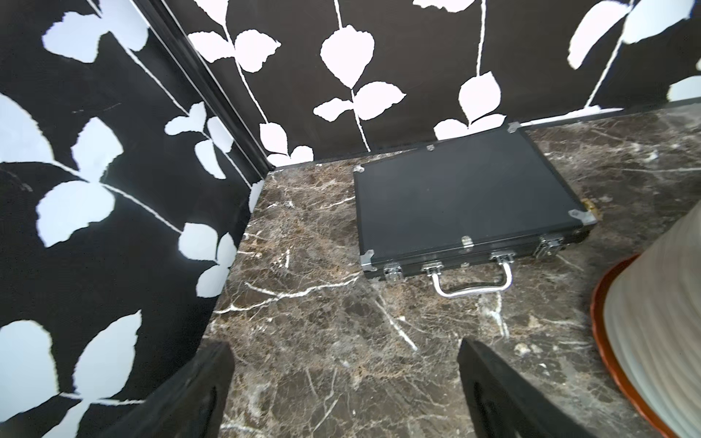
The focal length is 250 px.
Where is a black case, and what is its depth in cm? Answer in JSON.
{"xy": [461, 201], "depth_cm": 36.6}
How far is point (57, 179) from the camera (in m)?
0.31
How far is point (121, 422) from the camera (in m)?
0.06
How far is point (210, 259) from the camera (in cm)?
50.8
